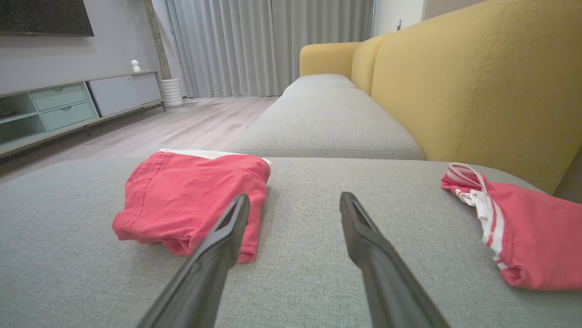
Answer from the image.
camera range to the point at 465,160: 21.1 inches
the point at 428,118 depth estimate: 25.2 inches
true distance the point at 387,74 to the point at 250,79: 116.9 inches
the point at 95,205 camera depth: 12.6 inches
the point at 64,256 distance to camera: 9.3 inches
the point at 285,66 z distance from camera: 135.8 inches
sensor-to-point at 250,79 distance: 141.9 inches
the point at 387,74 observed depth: 43.5 inches
